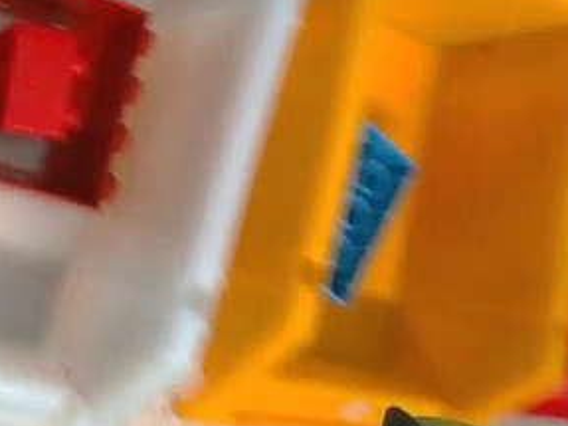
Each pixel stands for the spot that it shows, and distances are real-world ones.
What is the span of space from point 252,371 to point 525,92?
0.524 ft

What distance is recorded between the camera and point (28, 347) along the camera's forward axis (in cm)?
24.9

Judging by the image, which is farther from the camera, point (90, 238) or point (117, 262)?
point (90, 238)

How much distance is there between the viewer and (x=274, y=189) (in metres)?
0.238

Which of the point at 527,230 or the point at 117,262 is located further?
the point at 527,230

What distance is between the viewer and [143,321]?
0.205m

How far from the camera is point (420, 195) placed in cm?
34.2

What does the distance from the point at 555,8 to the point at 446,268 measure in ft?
0.349

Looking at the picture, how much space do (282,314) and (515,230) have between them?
121 mm

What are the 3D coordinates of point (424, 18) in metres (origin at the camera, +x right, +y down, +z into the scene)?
(0.056, -0.078, 0.318)

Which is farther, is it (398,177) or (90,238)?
(398,177)

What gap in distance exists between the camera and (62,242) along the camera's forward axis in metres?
0.254

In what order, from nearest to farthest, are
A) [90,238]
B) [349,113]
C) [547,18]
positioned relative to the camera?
[349,113]
[90,238]
[547,18]

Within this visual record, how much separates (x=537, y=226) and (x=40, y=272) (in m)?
0.178

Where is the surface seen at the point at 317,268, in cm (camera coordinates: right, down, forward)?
(0.9, 1.5, 22.0)

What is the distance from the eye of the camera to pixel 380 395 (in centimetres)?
28.3

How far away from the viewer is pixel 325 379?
27.3 centimetres

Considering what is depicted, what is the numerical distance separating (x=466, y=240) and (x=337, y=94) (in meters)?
0.118

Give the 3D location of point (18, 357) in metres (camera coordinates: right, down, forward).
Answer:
(-0.083, 0.045, 0.234)

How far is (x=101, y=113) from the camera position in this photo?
0.235m

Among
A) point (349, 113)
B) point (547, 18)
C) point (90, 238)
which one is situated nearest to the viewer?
point (349, 113)

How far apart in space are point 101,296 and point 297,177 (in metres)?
0.068

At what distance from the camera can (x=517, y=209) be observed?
303 mm
